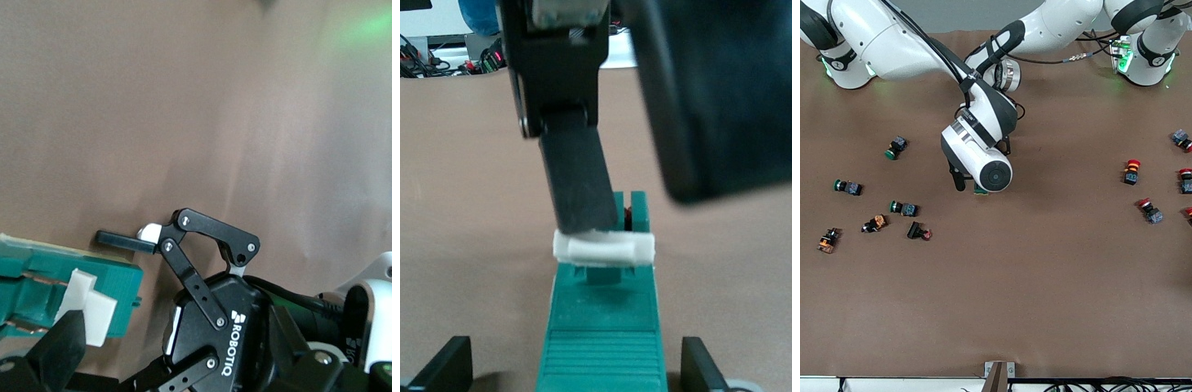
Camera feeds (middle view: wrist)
- What lateral offset separates the white toggle at pixel (x=604, y=249) from the gripper's fingertips, in cm? Leave out the unit. Count right as positive.
= 1.3
- For the hand to aim right at the white toggle at pixel (x=604, y=249), up or down according to its camera?
= up
